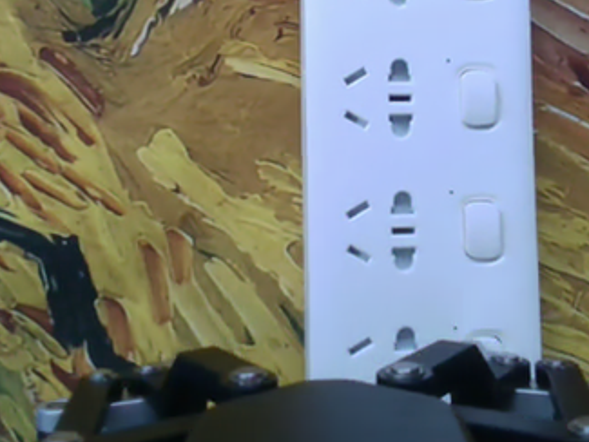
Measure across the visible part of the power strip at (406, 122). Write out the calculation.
Actual size ≈ 7.2 cm
Edges: (304, 124), (531, 120)
Size in pixels = sqrt((531 - 304)^2 + (124 - 120)^2) = 227 px
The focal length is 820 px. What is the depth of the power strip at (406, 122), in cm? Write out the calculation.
Distance = focal length * actual size / size in pixels = 820 * 7.2 / 227 = 26.0 cm
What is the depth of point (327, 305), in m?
0.255
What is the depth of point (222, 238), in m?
0.278
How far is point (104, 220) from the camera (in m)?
0.274
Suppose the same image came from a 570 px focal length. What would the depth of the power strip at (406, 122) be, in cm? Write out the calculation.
Distance = focal length * actual size / size in pixels = 570 * 7.2 / 227 = 18.1 cm
